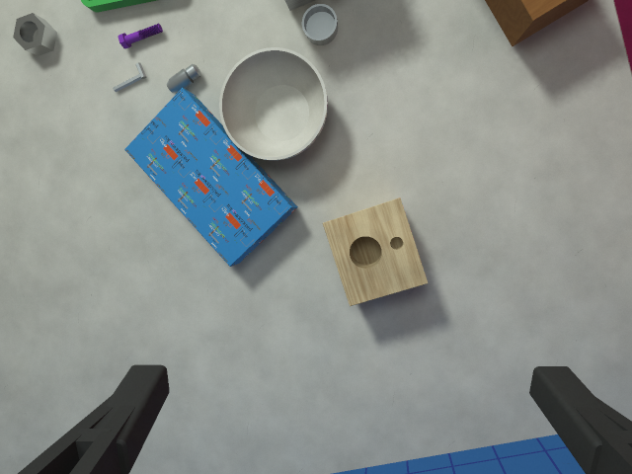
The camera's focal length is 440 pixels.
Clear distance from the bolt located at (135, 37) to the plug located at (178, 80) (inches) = 2.0 inches
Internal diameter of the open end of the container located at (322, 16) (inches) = 1.3 inches
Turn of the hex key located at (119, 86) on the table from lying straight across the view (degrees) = 23 degrees
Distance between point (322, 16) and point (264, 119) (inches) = 5.1 inches
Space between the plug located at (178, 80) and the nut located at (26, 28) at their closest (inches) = 6.3 inches
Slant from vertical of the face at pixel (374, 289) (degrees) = 90 degrees
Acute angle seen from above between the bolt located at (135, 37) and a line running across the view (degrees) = 16 degrees
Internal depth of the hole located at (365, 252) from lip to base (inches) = 1.4 inches
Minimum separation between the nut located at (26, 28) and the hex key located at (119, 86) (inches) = 3.7 inches
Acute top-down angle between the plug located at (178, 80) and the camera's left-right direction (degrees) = 31 degrees
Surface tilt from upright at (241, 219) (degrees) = 90 degrees
